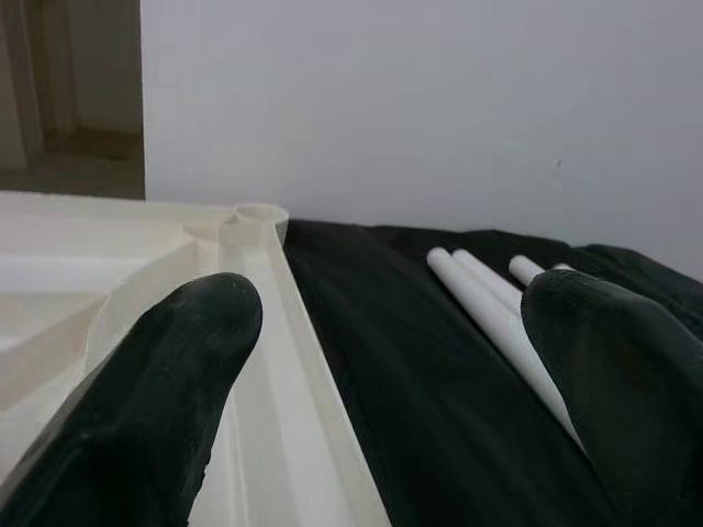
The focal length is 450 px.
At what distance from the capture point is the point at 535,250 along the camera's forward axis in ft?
2.004

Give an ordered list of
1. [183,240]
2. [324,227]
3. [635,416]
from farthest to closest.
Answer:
[324,227] > [183,240] > [635,416]

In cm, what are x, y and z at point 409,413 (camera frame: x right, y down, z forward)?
(3.1, 9.4, 27.4)

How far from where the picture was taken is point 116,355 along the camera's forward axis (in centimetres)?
6.5

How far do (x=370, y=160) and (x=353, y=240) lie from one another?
0.104 m

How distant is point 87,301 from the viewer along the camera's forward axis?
1.116ft

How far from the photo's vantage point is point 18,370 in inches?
10.39

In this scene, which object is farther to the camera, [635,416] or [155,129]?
[155,129]

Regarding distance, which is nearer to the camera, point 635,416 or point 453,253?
point 635,416

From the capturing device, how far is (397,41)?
0.503 meters

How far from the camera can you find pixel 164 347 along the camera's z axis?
2.68 inches

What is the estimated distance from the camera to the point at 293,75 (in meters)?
0.485

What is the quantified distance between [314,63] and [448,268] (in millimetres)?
264

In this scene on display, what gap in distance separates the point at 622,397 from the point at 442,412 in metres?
0.219

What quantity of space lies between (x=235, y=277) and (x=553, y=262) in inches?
22.29

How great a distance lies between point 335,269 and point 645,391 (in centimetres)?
41.6

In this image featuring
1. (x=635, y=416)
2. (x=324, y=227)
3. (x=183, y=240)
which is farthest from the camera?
(x=324, y=227)

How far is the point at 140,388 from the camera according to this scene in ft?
0.199

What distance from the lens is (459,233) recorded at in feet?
1.998

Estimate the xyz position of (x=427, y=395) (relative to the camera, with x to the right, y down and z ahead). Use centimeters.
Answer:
(4.5, 9.0, 29.4)

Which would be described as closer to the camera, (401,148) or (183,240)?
(183,240)

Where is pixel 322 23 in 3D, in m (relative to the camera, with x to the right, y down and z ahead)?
(-0.038, -0.249, 0.472)
